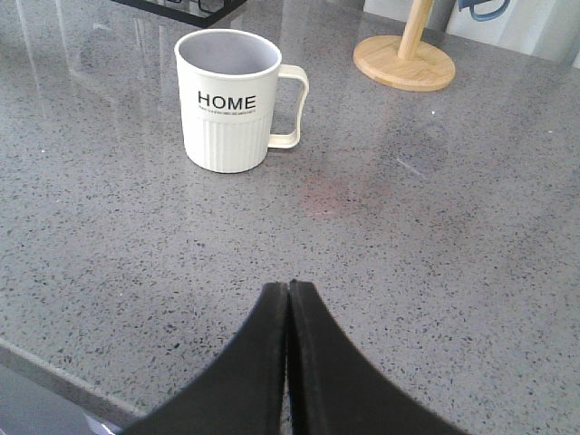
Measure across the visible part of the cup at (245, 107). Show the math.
True span: about 12.0 cm
Edge pixels: (238, 30), (251, 168)
Span in pixels = sqrt((251 - 238)^2 + (168 - 30)^2) = 139 px
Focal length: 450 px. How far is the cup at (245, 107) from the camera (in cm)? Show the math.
Distance from the camera = focal length * true span / span in pixels = 450 * 12.0 / 139 = 38.8 cm
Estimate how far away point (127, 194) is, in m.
0.36
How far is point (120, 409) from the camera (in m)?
0.24
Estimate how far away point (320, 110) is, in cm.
49.1
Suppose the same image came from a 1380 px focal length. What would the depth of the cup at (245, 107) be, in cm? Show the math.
Distance from the camera = focal length * true span / span in pixels = 1380 * 12.0 / 139 = 119.1 cm
